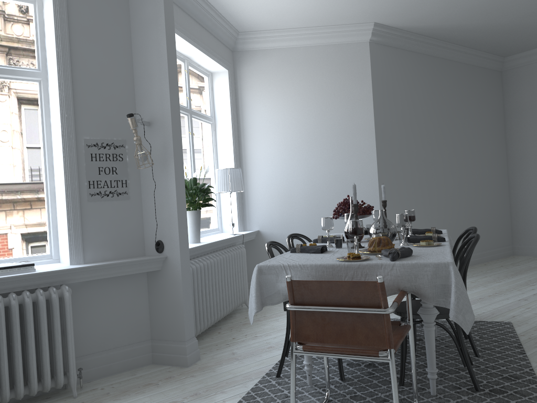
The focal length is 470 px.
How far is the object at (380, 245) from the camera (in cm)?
281.2
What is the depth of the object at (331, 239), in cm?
362.6
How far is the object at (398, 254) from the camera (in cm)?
253.3
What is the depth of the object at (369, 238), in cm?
358.5
